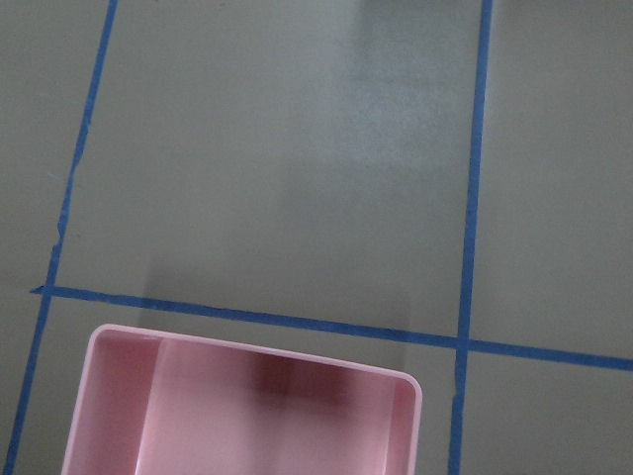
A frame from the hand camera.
Distance of the surface at (172,48) from the lens? Report lengths in m. Leave out the unit. Answer: 0.496
depth from camera for the surface at (360,328)
Report lengths in m. Leave out the unit. Answer: 0.425
What's the z-distance of the surface at (60,219) from the camera? Report lengths in m. Leave out the unit. Answer: 0.472
How distant is the surface at (54,390) from the surface at (60,219)? Report lengths in m. Leave out the unit. Answer: 0.170
From where this photo was taken, how far away is the surface at (244,225)? Report lengths in m. Leave out the unit. Answer: 0.453
